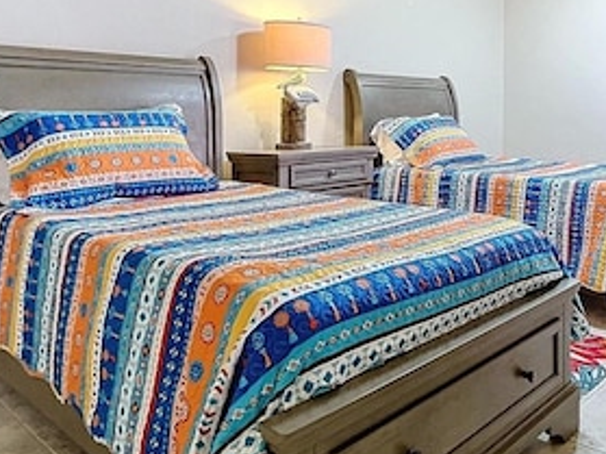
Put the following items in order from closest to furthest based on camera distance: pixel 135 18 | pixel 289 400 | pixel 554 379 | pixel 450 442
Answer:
1. pixel 289 400
2. pixel 450 442
3. pixel 554 379
4. pixel 135 18

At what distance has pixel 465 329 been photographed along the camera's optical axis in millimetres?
1616

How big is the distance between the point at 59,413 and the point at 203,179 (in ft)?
3.31

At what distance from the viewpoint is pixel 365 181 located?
383 centimetres

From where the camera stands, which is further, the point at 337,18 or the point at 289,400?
the point at 337,18

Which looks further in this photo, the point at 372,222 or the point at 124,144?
the point at 124,144

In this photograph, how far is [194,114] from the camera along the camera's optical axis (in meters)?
3.38

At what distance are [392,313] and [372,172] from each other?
2.49 meters

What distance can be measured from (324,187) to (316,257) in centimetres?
206

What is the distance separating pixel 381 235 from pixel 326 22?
2.57m

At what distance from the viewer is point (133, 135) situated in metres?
2.74

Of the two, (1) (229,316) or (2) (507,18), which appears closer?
(1) (229,316)

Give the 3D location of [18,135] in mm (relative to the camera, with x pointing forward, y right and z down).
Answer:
(2594, -1024, -373)

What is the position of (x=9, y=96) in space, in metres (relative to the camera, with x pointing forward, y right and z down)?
(2.86, -1.18, -0.58)

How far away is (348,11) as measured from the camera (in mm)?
4112

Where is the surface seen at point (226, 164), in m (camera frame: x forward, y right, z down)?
(3.66, -0.40, -0.38)

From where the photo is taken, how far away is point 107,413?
176 cm

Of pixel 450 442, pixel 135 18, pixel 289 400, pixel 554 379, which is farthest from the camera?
pixel 135 18

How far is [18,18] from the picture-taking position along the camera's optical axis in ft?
9.78

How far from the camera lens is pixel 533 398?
184 centimetres

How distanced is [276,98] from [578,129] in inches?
106

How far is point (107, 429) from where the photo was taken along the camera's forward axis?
176 cm

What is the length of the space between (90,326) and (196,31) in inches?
83.6
